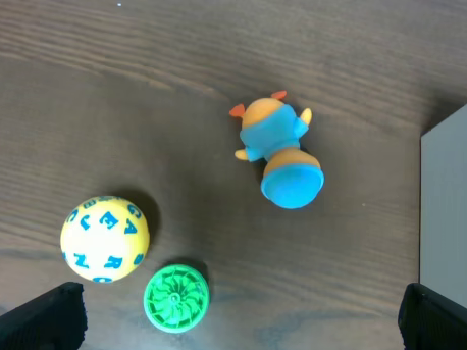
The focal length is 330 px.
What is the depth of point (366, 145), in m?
0.339
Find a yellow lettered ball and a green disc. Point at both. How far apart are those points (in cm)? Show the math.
Yellow lettered ball: pixel (105, 233), depth ≈ 23.5 cm
Green disc: pixel (175, 299), depth ≈ 25.8 cm
Offset across the image ≈ 7.2 cm
Depth offset = 25.8 - 23.5 = 2.3 cm
Total distance = √(offset across the image² + depth offset²) = √(7.2² + 2.3²) = 7.6 cm
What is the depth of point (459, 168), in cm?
27.5
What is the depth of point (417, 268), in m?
0.308
